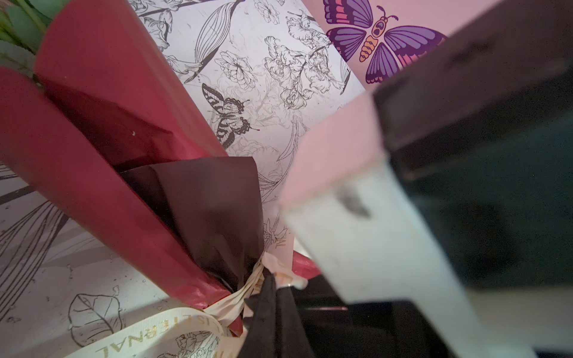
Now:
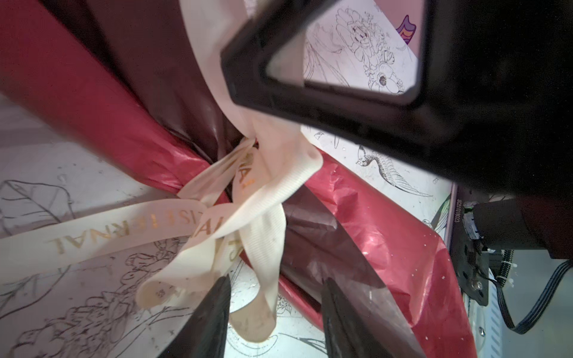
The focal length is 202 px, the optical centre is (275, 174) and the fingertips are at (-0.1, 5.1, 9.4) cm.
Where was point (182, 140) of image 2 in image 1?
[214, 276]
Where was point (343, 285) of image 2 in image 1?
out of view
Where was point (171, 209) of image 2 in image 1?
[191, 314]
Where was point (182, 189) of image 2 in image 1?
[207, 308]
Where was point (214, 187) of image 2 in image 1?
[232, 312]
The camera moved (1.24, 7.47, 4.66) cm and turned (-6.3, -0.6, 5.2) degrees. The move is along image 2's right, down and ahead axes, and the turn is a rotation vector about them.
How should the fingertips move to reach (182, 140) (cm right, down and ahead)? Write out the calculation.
Match in image 1: (214, 276)
Lens distortion: small, but non-square pixels can throw off triangulation
Depth by eye: about 11.1 cm
Right of the camera = (x - centre x) * depth / focal length = (182 - 275) * 11.1 / 202 = -5.1 cm
Down from the camera = (y - centre y) * depth / focal length = (140 - 174) * 11.1 / 202 = -1.9 cm
Offset = (right, down, depth) - fingertips = (-5.1, -1.9, 11.1) - (-0.1, 5.1, 9.4) = (-5.0, -7.0, 1.7) cm
Would the fingertips close on that exact spot? no
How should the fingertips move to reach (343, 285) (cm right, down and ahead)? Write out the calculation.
Match in image 1: out of view, so can't triangulate
Depth by eye: about 10.7 cm
Right of the camera: about 3.7 cm
Down from the camera: about 5.5 cm
Offset = (right, down, depth) - fingertips = (3.7, 5.5, 10.7) - (-0.1, 5.1, 9.4) = (3.8, 0.4, 1.3) cm
Would the fingertips close on that exact spot? maybe
